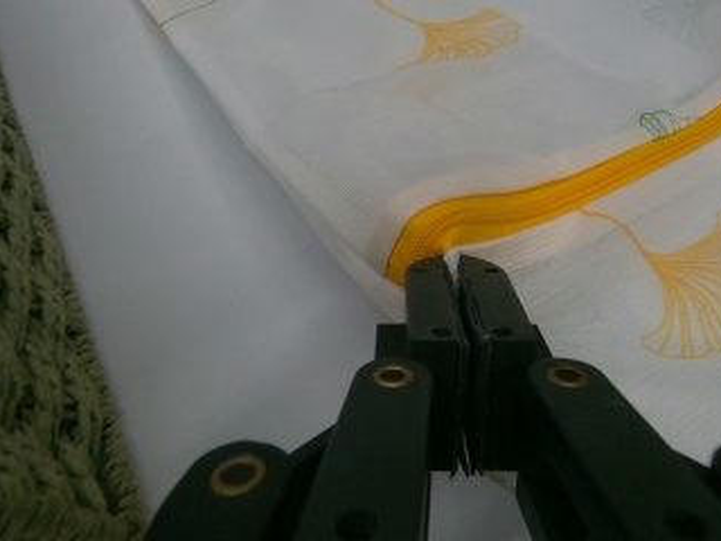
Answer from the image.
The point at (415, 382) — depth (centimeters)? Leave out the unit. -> 6.9
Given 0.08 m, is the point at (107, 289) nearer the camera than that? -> no
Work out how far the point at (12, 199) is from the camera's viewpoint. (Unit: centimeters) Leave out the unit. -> 14.5
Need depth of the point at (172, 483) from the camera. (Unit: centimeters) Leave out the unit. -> 11.7
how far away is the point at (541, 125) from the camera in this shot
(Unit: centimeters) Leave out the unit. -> 16.3
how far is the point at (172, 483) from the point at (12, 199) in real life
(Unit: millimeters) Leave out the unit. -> 92
